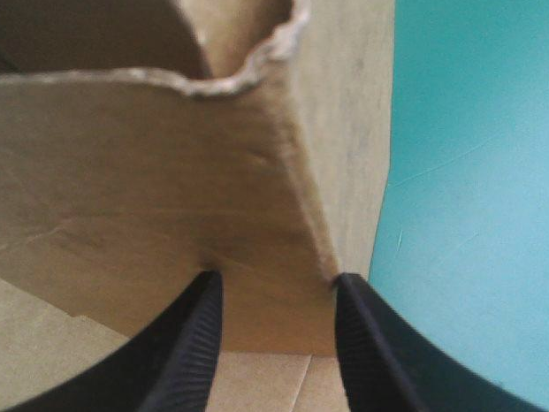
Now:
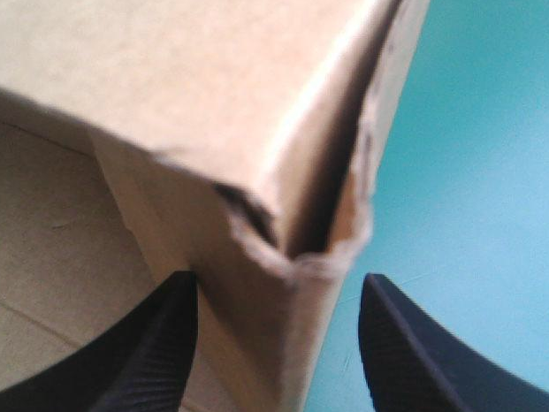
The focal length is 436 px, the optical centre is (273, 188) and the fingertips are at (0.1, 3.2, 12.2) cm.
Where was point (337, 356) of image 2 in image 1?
[391, 235]
